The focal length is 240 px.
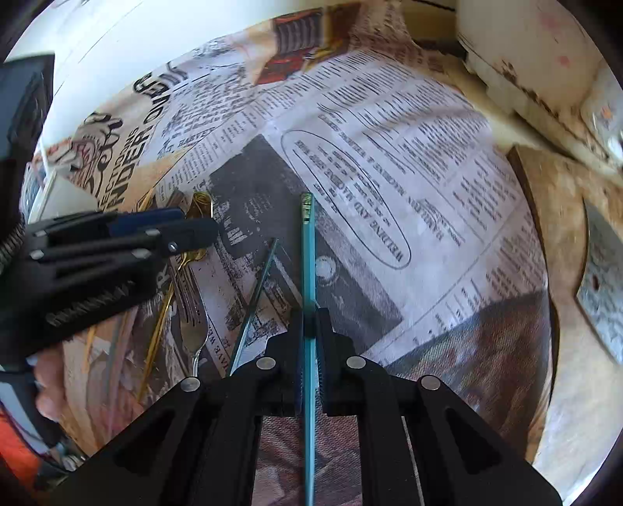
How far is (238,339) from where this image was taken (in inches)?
5.34

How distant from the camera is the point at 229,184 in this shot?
169mm

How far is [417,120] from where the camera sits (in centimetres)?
14.6

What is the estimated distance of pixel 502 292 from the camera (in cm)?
10.1

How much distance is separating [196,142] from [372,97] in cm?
16.8

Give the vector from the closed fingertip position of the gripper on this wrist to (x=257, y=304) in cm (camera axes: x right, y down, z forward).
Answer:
(-2.9, -0.8, 0.9)

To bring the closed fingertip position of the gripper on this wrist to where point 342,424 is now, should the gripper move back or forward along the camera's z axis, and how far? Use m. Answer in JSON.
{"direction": "back", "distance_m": 0.021}

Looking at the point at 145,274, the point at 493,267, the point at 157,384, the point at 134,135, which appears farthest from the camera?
the point at 134,135

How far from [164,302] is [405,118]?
0.229m

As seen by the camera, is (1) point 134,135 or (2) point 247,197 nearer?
(2) point 247,197

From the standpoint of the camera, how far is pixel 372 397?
0.199 ft

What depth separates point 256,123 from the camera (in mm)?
184

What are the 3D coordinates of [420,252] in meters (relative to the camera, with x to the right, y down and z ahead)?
(0.065, -0.003, 0.124)

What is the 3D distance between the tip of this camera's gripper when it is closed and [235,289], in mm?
49

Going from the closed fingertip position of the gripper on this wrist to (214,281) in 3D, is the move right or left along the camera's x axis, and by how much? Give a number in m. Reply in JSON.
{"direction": "left", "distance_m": 0.060}

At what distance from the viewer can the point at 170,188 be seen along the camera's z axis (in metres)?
0.188

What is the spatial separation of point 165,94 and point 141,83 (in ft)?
0.168

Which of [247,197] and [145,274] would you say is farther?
[247,197]

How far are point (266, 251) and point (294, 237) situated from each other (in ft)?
0.063

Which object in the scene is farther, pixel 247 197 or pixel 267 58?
pixel 267 58

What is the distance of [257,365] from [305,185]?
0.115 meters

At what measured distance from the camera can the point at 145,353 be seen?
151 millimetres

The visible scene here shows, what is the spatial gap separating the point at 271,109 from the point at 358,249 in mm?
151

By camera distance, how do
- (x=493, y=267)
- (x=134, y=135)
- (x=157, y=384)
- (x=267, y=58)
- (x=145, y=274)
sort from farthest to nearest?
(x=134, y=135) > (x=267, y=58) > (x=157, y=384) > (x=493, y=267) > (x=145, y=274)

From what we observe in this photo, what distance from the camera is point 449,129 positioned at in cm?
13.6

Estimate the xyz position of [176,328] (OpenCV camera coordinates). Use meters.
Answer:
(-0.091, 0.051, 0.148)

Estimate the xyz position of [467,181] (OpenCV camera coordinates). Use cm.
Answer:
(10.6, -5.0, 12.5)
